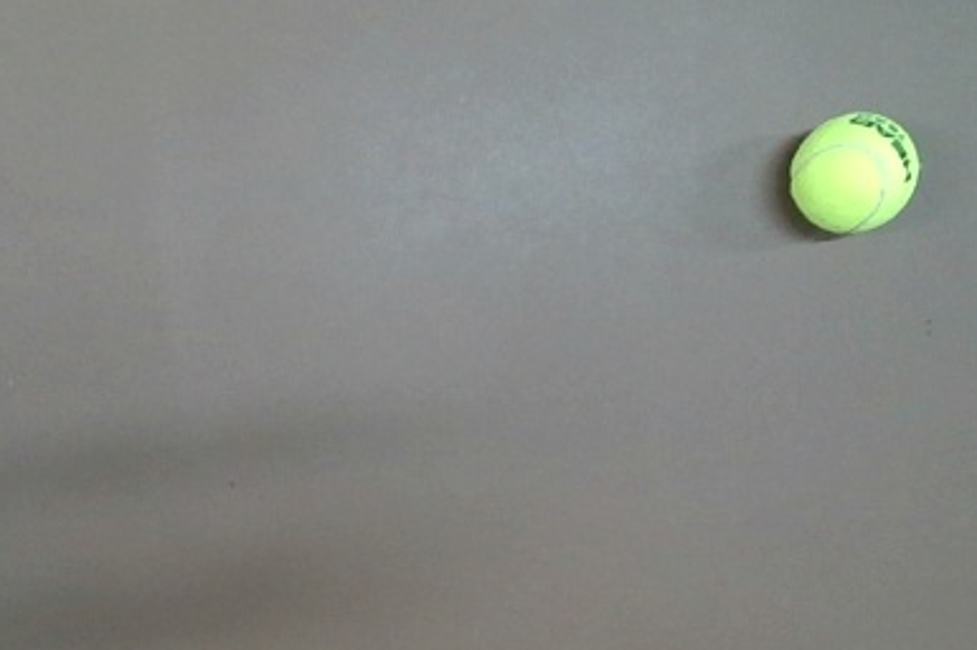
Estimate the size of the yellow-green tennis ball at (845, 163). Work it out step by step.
Actual span ≈ 6.6 cm
Opposite edges: (815, 132), (897, 215)
Span in the image = √((897 - 815)² + (215 - 132)²) = 117 px
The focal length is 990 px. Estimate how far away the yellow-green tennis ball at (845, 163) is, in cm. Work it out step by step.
Depth = focal length × actual span / span in the image = 990 × 6.6 / 117 = 55.8 cm
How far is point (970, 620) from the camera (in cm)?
64.6
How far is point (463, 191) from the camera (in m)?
0.60
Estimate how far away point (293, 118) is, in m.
0.59
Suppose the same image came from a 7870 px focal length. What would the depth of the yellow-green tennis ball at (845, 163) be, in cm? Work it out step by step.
Depth = focal length × actual span / span in the image = 7870 × 6.6 / 117 = 443.9 cm
